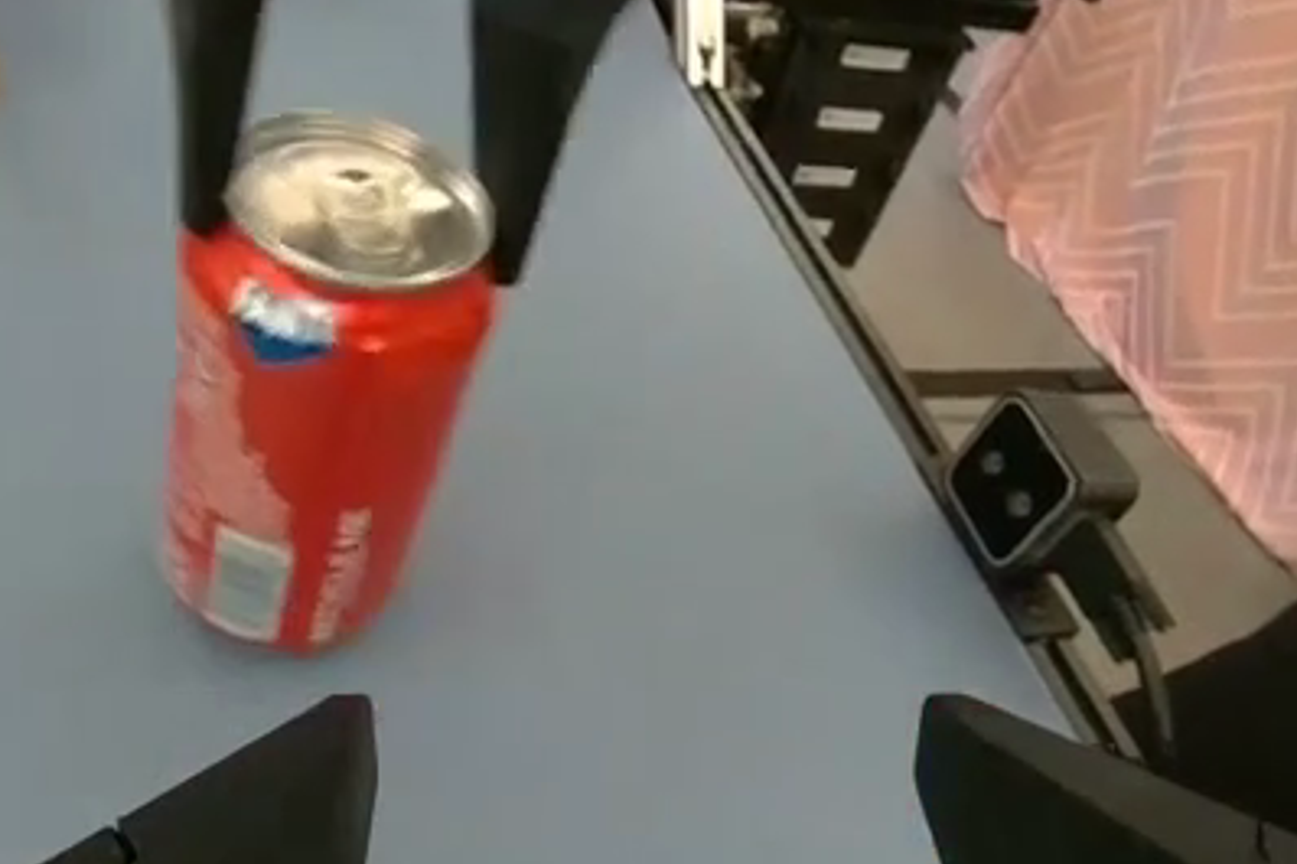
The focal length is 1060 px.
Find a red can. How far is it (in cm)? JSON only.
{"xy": [334, 288], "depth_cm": 19.6}
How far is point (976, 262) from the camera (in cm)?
234.4
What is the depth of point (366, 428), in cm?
21.8
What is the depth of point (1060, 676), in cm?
33.1
